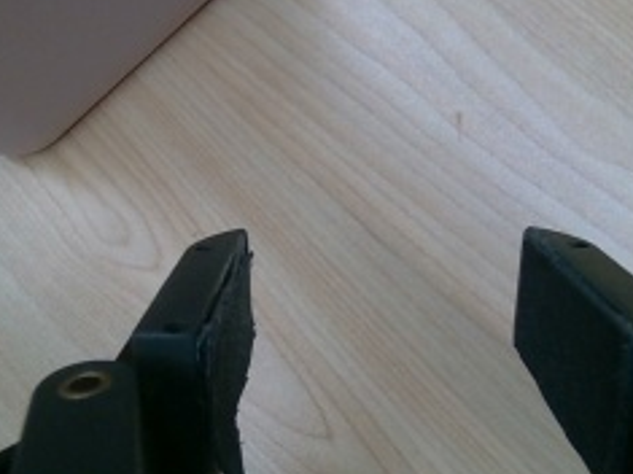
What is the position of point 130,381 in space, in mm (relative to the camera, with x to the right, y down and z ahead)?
(-21, 17, 68)

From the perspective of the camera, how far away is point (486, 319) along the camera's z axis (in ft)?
0.59

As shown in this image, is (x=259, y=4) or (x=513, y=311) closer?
(x=513, y=311)

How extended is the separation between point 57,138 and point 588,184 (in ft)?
0.57

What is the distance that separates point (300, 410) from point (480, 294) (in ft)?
0.22

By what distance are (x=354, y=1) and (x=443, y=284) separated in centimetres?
10.1

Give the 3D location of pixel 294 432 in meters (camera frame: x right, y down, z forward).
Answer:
(-0.006, 0.060, 0.180)

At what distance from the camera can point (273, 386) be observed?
183 millimetres

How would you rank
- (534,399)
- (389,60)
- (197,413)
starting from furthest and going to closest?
(389,60)
(534,399)
(197,413)

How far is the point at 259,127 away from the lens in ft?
0.64

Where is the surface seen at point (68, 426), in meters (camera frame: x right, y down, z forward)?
(-0.026, 0.020, 0.062)

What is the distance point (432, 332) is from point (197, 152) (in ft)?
0.32

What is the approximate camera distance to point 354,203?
189 mm

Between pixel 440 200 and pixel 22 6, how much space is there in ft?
0.42

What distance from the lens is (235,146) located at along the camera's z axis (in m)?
0.20

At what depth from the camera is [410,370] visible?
18.0 cm

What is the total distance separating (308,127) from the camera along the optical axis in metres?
0.19

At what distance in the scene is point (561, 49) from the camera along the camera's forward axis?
19.1cm

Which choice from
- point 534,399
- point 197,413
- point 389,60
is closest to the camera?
point 197,413

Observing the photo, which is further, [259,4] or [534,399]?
[259,4]

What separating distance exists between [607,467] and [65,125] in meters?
0.18

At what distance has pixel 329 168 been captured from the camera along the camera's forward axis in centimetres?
19.2
